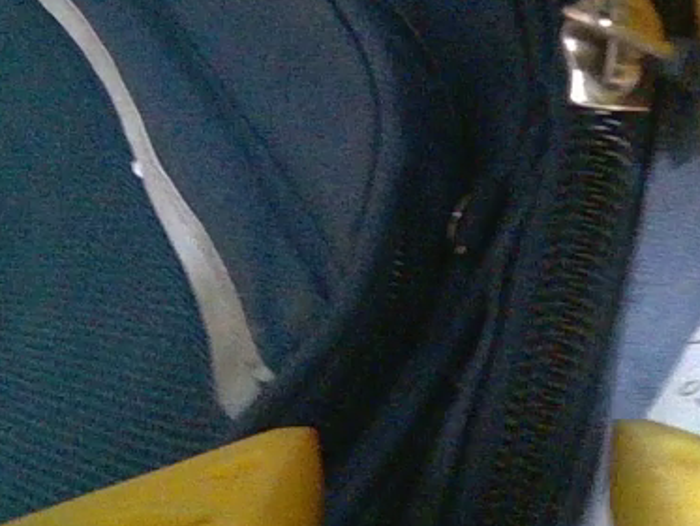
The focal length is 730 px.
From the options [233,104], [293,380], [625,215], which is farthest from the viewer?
[233,104]

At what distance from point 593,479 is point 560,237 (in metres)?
0.029

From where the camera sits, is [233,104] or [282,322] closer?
[282,322]

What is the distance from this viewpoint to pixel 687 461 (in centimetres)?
7.6

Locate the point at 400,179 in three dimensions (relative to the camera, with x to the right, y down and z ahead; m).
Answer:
(0.007, -0.012, 0.106)

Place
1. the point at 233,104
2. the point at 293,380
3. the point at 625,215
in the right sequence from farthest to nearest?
the point at 233,104
the point at 293,380
the point at 625,215

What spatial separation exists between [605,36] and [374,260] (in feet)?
0.149

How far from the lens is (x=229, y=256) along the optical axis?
0.124 meters

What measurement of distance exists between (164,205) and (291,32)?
3.9cm

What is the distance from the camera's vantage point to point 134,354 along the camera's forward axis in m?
0.134

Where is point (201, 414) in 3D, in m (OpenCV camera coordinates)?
(-0.023, 0.023, 0.121)

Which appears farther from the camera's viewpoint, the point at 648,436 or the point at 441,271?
the point at 441,271

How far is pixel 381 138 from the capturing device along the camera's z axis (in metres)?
0.108

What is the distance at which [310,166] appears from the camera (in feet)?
0.389

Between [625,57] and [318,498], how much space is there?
63 millimetres

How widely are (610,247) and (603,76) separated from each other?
0.019 metres

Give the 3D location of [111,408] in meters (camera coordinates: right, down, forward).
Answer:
(-0.040, 0.024, 0.134)

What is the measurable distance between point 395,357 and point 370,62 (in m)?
0.046

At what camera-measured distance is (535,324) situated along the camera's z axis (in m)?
0.081

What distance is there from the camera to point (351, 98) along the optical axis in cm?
11.5

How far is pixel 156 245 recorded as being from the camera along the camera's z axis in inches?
5.43

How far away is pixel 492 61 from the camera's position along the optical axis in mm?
114

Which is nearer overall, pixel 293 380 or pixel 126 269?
pixel 293 380
